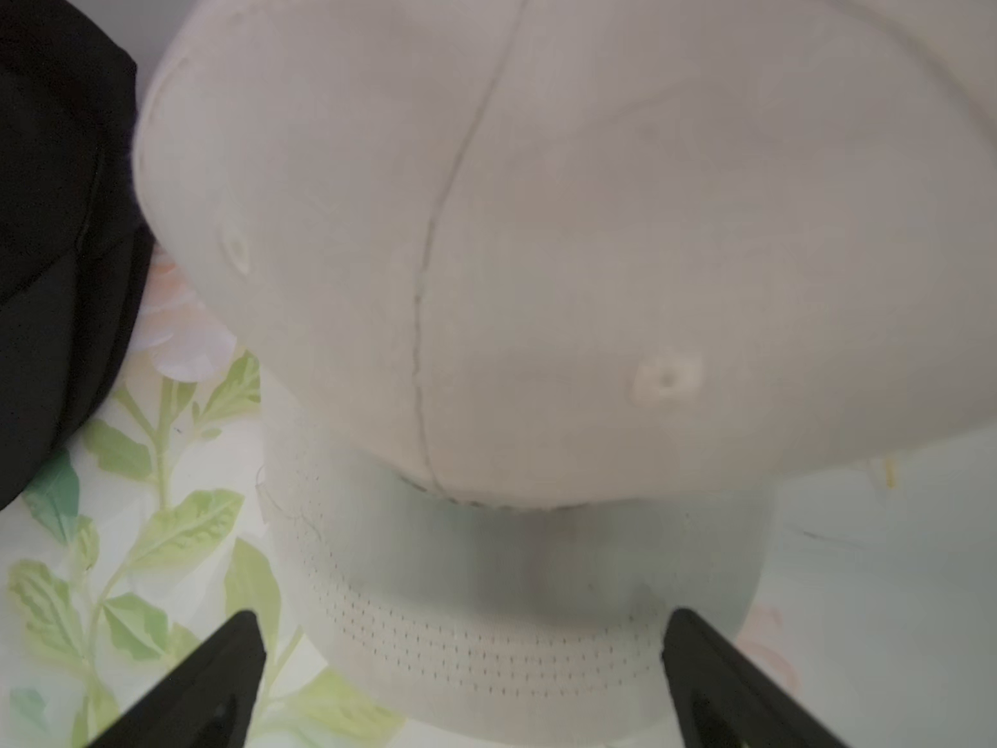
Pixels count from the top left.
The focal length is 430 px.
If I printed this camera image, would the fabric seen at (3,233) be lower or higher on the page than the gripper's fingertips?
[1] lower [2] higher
2

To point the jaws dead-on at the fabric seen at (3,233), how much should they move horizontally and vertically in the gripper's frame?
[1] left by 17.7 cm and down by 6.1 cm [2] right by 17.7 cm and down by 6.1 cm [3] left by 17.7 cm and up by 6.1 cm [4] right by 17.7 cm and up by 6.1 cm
3

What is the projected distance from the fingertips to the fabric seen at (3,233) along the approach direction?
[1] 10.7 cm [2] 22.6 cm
1

